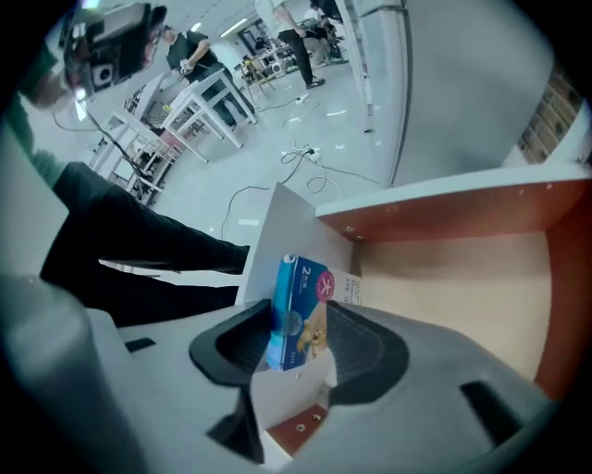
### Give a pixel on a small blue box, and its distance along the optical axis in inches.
(301, 293), 4.0 inches

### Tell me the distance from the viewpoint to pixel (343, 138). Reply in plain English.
Pixel (343, 138) has a depth from the camera of 33.3 inches.

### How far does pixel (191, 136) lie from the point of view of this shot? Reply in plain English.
The distance from the camera to pixel (191, 136) is 101.9 inches.

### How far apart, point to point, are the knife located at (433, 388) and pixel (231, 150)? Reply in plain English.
I can't find the knife in this picture.

